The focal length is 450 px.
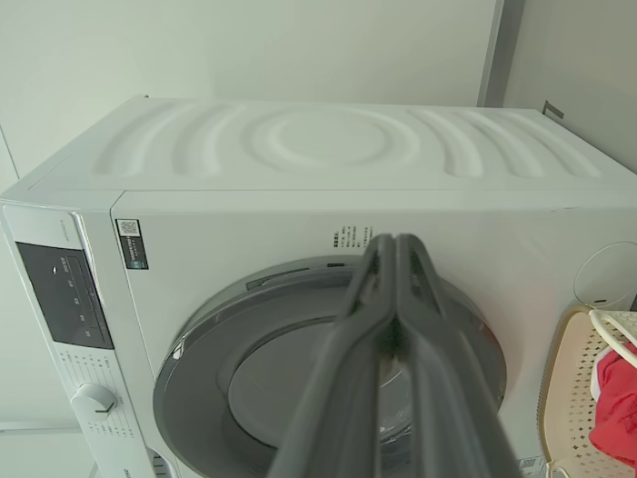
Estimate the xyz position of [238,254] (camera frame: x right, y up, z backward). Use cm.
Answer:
(-9.3, -1.9, -53.4)

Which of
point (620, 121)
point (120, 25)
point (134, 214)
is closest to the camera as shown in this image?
point (134, 214)

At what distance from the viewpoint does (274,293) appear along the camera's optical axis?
0.52m

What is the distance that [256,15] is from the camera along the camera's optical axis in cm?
97.7

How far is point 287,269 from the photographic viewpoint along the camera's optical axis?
0.53 m

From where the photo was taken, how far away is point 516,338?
22.83 inches

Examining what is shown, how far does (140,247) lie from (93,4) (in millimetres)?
730

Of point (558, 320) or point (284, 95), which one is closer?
point (558, 320)

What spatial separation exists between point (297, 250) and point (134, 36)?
2.465 ft

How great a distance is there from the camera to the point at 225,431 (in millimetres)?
642

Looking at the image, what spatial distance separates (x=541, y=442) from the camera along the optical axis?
63.1 centimetres

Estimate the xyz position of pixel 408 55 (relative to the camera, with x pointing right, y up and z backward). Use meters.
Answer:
(0.204, 0.422, -1.004)

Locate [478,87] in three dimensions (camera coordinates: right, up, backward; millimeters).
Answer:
(381, 365, -1028)

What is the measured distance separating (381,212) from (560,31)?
66.4 cm

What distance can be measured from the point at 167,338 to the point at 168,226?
15.9 centimetres

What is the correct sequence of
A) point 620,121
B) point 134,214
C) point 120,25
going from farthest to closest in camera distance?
point 120,25 > point 620,121 > point 134,214

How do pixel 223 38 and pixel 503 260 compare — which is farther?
pixel 223 38

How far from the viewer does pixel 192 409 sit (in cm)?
60.0

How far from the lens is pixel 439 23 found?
0.97 metres

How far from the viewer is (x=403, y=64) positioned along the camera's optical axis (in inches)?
39.86

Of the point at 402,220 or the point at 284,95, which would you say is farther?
the point at 284,95

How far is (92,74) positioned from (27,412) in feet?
3.61

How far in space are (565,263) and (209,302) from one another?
0.45 meters
